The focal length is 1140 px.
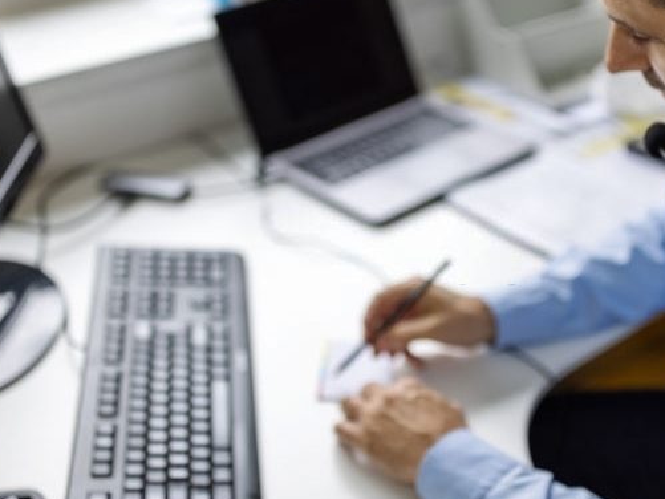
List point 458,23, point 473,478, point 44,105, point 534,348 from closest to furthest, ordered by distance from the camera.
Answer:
point 473,478 < point 534,348 < point 44,105 < point 458,23

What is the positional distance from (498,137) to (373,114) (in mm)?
189

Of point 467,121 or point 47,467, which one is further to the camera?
point 467,121

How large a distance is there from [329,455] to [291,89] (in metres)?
0.64

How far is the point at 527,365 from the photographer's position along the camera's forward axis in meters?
1.28

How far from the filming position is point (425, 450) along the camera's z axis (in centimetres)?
108

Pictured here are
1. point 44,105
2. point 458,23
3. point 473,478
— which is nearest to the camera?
point 473,478

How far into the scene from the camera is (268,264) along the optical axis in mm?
1422

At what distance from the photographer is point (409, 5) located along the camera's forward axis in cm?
183

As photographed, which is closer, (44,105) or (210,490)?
(210,490)

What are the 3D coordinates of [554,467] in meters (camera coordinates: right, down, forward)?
(0.27, 0.27, 1.37)

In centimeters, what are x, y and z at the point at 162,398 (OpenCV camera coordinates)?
(-17, 15, 117)

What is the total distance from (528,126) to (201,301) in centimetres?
62

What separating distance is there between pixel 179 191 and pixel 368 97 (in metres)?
0.32

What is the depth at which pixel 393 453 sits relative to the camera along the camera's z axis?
109 centimetres

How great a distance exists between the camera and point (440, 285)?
4.34 feet

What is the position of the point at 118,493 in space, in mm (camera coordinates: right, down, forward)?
(-195, 223, 1062)

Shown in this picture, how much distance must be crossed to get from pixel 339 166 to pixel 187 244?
0.83 ft

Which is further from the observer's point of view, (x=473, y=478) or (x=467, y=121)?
(x=467, y=121)

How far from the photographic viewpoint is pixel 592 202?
152cm

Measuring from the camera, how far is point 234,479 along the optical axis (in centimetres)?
109

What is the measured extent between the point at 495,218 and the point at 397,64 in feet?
1.12

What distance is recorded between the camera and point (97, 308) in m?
1.29
